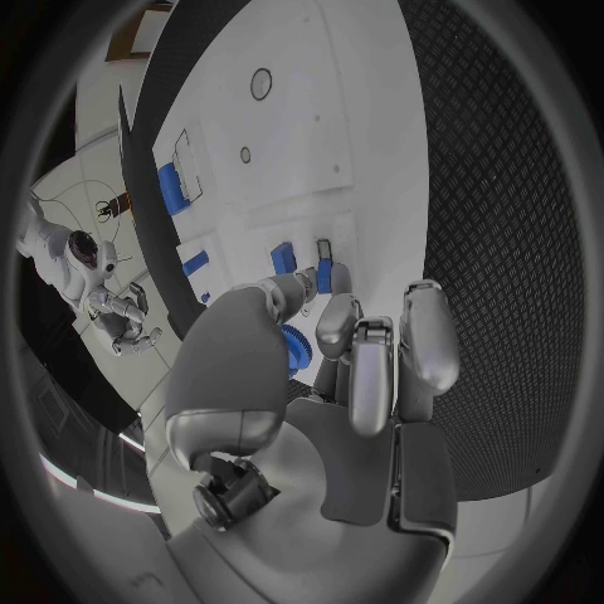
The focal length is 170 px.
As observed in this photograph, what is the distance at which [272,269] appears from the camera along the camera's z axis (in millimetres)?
171

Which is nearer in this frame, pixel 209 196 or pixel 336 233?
pixel 336 233

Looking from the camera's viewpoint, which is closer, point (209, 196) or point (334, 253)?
point (334, 253)

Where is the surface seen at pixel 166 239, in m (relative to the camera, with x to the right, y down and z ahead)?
(-0.348, -0.128, 0.338)

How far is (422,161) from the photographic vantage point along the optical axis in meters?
0.074

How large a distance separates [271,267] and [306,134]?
0.105 m

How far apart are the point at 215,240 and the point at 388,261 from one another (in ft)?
0.653

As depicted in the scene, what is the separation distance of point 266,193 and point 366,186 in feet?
0.265

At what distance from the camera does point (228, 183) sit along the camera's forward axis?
0.497 feet

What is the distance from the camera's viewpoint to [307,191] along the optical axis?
11.4 cm

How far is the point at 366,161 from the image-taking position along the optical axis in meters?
0.091

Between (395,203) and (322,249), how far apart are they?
0.061 metres

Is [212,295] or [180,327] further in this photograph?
[180,327]

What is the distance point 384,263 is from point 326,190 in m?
0.060

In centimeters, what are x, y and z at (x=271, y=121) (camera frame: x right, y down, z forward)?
(-2.4, -10.8, 9.8)

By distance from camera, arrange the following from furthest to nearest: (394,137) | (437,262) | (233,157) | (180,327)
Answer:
(180,327), (233,157), (437,262), (394,137)

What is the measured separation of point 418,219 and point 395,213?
0.62 inches

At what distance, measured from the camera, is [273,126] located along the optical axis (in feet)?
0.325

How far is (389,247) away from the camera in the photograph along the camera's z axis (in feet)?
0.361

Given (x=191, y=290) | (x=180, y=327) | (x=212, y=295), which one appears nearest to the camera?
(x=212, y=295)

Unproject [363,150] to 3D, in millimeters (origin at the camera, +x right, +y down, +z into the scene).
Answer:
(37, -78, 88)

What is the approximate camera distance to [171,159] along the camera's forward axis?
7.00 inches

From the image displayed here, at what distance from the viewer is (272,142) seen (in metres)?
0.106
